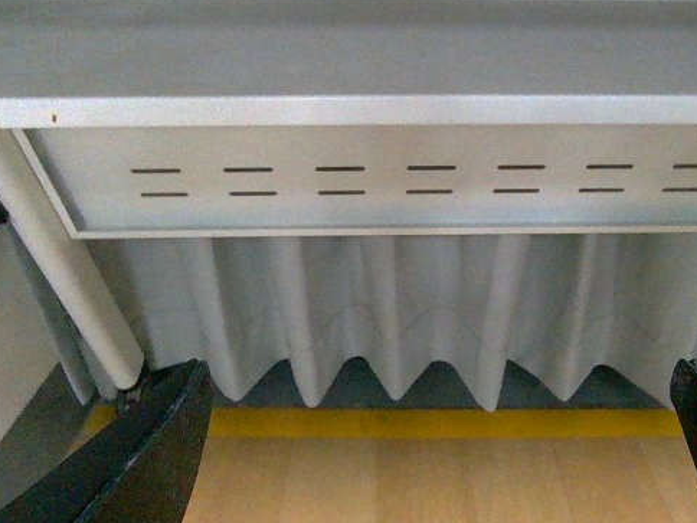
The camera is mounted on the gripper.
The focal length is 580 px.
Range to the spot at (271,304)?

0.784 m

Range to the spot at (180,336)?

0.777 m

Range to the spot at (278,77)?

0.392 m

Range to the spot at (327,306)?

0.732 m

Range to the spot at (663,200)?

0.570 m

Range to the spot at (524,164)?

0.538 m

